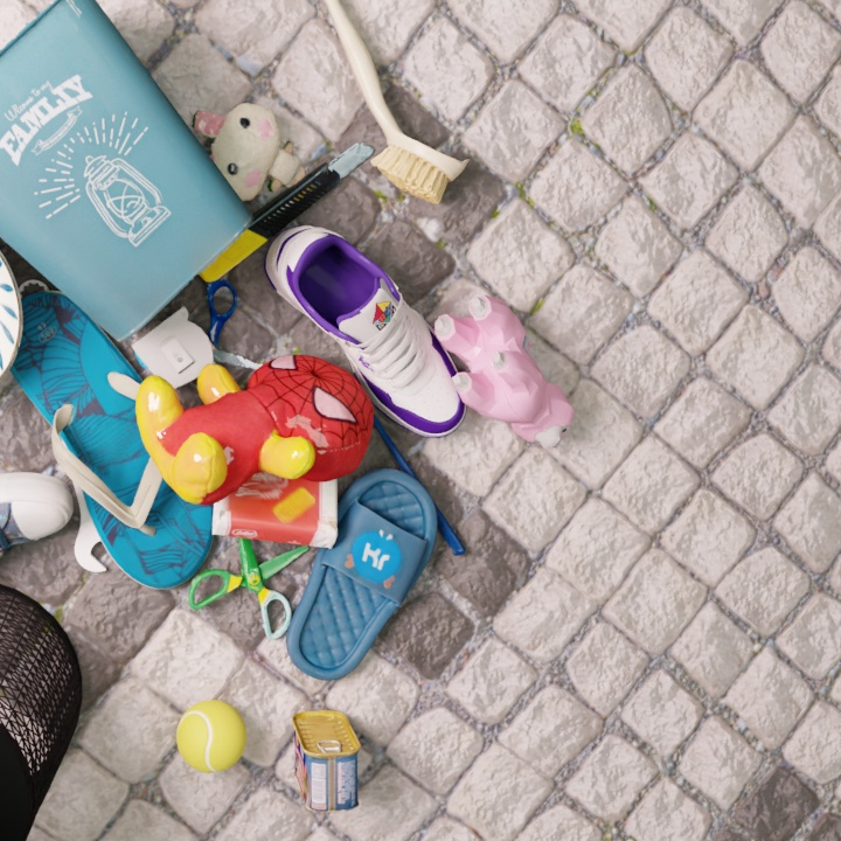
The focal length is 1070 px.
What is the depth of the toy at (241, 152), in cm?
95.8
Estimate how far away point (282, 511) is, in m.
0.961
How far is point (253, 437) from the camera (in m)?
0.884
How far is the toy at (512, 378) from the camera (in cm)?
98.3
